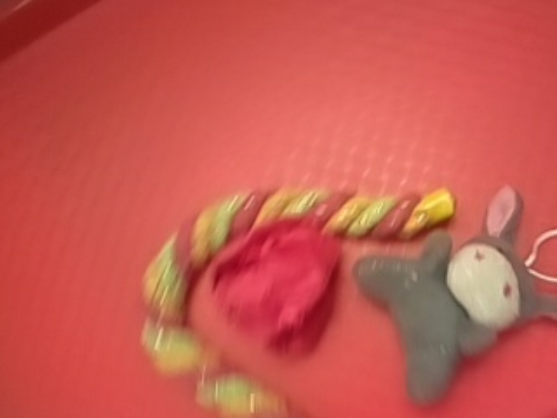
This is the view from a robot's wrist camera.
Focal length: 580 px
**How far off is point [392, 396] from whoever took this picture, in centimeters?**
24 centimeters

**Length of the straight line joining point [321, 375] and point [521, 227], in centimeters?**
11 centimeters

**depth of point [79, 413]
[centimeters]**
26 centimeters

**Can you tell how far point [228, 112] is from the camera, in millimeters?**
273 millimeters

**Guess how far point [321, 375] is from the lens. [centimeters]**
24 centimeters

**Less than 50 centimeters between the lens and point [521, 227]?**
yes

